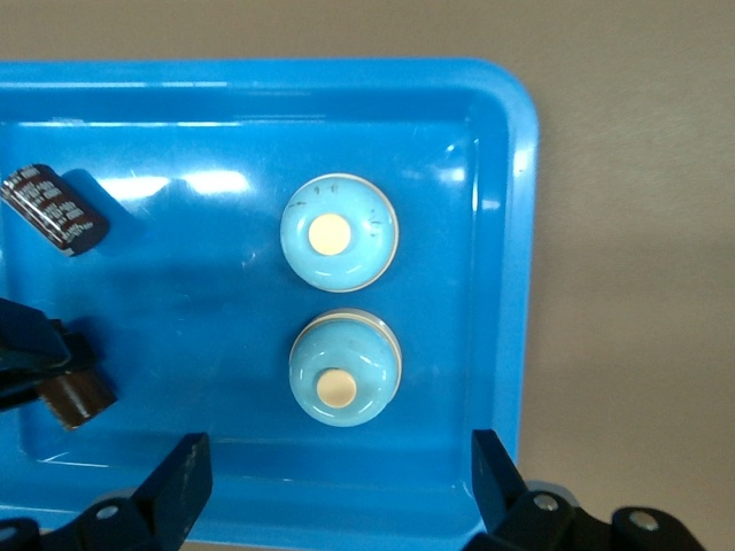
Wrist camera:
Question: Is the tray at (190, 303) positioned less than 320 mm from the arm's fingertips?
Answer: Yes.

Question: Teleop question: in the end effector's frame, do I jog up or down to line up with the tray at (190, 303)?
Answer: Up.

